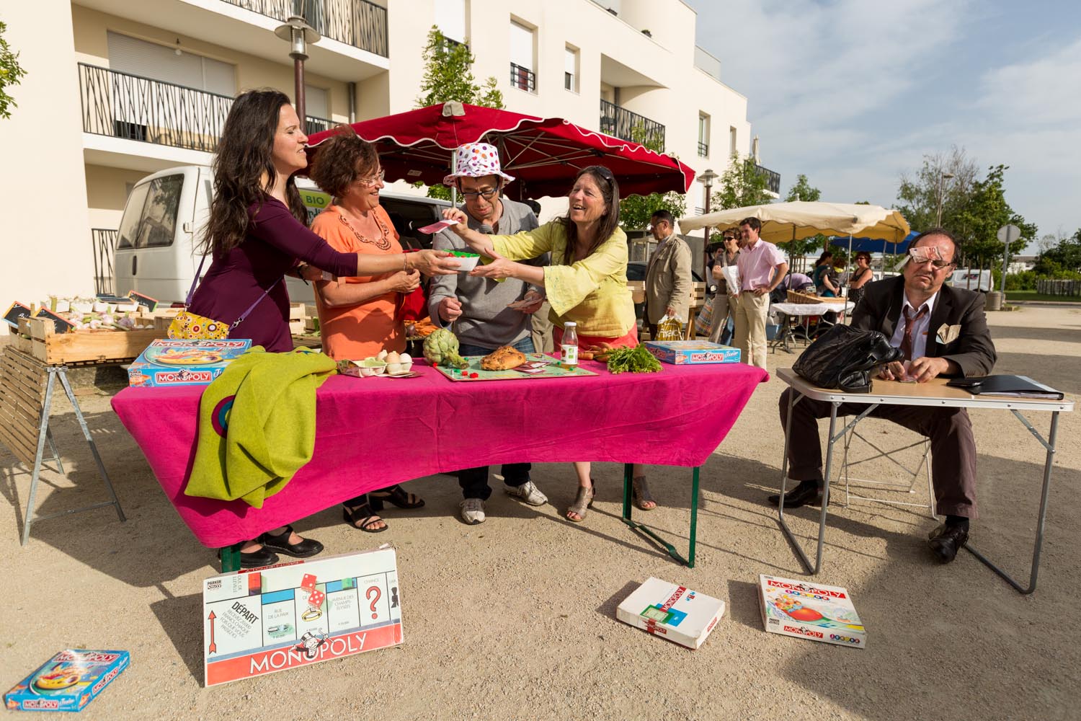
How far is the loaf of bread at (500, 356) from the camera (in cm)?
274.4
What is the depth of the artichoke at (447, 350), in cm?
280.3
